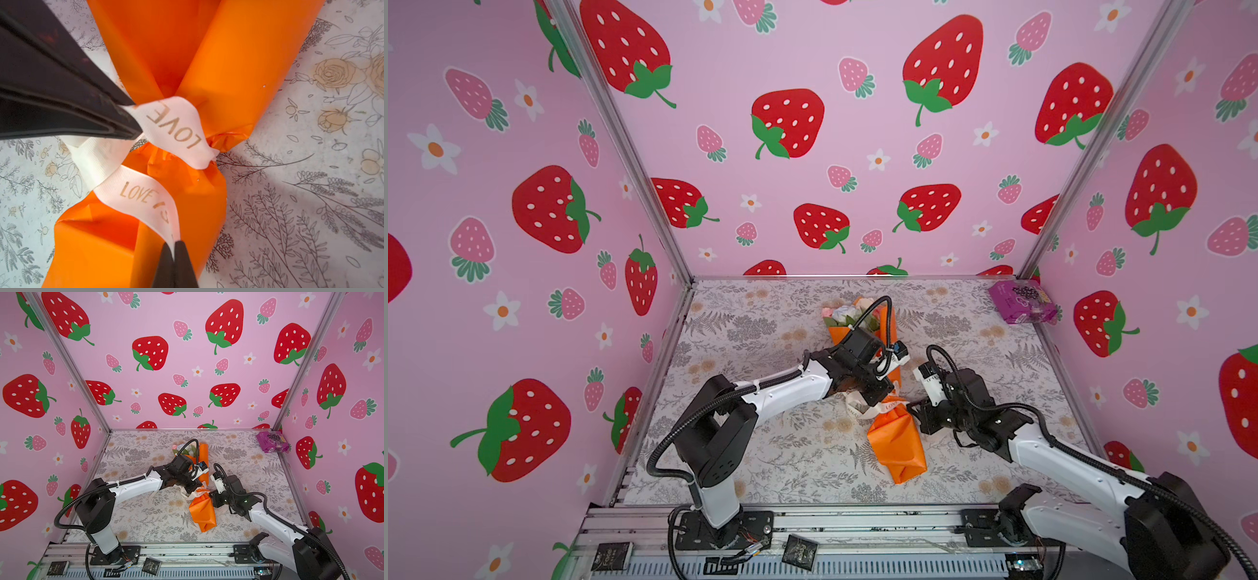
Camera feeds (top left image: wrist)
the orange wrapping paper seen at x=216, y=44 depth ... 0.125 meters
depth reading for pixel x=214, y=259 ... 0.161 meters
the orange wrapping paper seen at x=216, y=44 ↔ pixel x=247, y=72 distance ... 0.025 meters
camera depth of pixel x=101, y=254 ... 0.123 meters
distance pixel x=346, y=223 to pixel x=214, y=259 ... 0.096 meters
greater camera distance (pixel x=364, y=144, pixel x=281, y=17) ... pixel x=364, y=144
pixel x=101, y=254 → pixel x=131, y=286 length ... 0.050 meters
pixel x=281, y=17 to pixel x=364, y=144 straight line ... 0.106 meters
